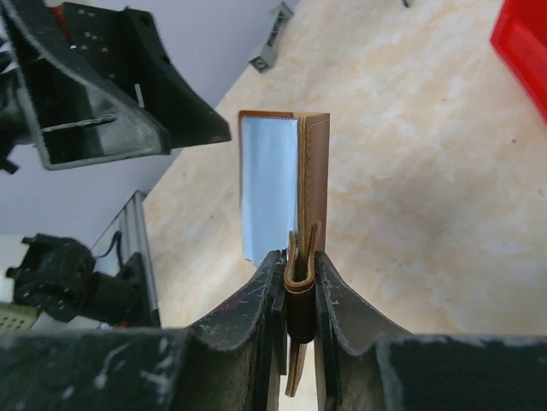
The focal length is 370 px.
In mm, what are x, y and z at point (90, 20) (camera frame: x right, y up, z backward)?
(-121, 122, -256)

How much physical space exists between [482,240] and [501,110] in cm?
10.9

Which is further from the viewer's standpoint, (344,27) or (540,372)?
(344,27)

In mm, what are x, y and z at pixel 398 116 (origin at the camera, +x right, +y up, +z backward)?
(121, 86, -347)

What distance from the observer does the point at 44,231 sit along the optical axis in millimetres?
778

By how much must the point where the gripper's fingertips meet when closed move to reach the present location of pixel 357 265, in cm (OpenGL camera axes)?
(5.9, -2.8, -15.2)

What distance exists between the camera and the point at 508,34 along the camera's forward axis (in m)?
0.250

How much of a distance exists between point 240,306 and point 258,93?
553 mm

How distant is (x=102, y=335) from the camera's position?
3.6cm

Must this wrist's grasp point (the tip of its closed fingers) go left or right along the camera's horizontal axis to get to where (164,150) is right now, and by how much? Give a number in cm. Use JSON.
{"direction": "left", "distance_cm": 7.0}

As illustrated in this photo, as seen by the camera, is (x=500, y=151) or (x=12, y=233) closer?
(x=500, y=151)

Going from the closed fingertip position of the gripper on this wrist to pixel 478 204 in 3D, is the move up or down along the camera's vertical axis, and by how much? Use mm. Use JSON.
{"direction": "up", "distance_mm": 22}

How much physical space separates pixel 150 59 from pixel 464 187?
0.242 meters

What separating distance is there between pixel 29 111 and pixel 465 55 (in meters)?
0.341

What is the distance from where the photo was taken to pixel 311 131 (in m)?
0.122

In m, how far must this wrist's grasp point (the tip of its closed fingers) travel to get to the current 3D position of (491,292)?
0.145

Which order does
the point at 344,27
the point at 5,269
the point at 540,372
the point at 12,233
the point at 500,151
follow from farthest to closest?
the point at 12,233 > the point at 344,27 > the point at 5,269 > the point at 500,151 > the point at 540,372

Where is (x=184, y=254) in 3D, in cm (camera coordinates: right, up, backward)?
(-12.2, -6.8, -52.5)

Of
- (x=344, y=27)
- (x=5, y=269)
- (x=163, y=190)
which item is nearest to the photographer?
(x=5, y=269)

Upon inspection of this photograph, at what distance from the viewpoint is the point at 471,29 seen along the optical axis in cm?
33.1

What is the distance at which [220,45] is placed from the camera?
707 millimetres

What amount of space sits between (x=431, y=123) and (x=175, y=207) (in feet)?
1.434

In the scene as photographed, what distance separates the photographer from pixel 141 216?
707 millimetres

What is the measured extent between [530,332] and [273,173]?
0.569 feet

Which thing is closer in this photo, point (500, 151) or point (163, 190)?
point (500, 151)

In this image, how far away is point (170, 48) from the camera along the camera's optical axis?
0.684 m

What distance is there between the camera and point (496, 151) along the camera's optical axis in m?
0.256
